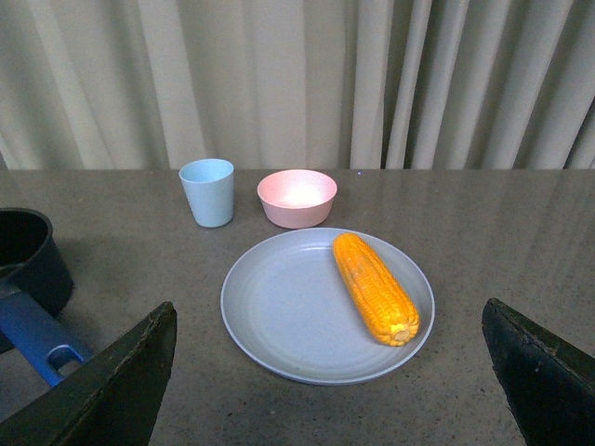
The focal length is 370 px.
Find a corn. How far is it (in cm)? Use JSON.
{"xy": [389, 313], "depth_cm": 34.5}
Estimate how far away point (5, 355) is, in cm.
36.3
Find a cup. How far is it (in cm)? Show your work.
Location: (214, 211)
Edges: (206, 159), (206, 227)
Size in the image = 227 − 159 = 68 px
True size ≈ 10.2 cm
Depth = focal length × true size / size in the image = 370 × 10.2 / 68 = 55.5 cm
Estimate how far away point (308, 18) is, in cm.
55.8
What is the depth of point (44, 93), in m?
0.675
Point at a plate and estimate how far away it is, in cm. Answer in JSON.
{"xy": [290, 313], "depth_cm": 40.0}
